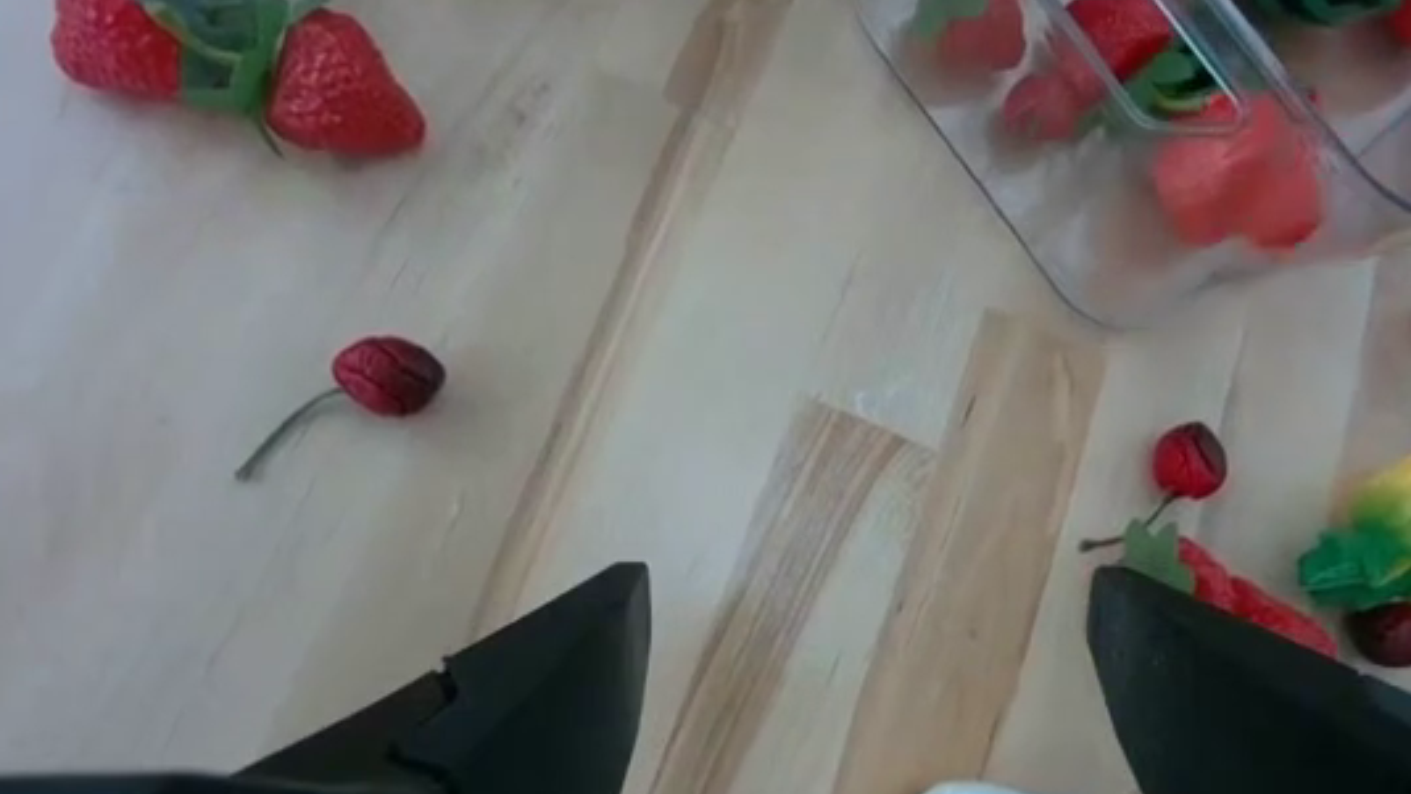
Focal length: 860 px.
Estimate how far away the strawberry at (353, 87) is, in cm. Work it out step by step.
Physical span ≈ 2.8 cm
Endpoints: (338, 150), (367, 32)
Span in the image = √((367 − 338)² + (150 − 32)²) = 122 px
Depth = focal length × physical span ÷ span in the image = 860 × 2.8 ÷ 122 = 19.7 cm
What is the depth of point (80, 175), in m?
0.20
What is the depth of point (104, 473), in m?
0.19
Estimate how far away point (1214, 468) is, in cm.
24.7
